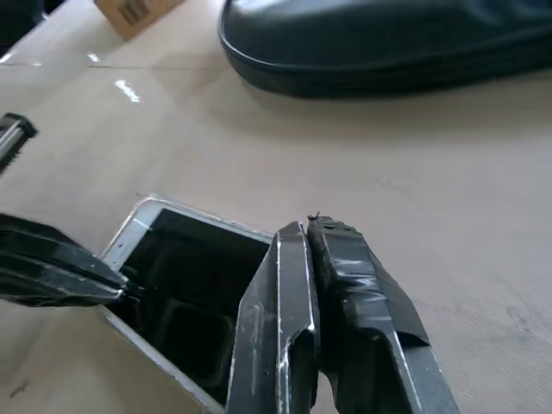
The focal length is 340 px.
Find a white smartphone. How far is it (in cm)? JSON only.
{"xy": [210, 256], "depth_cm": 14.3}
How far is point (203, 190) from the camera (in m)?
0.17
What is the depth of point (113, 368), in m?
0.13
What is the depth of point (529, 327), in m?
0.09
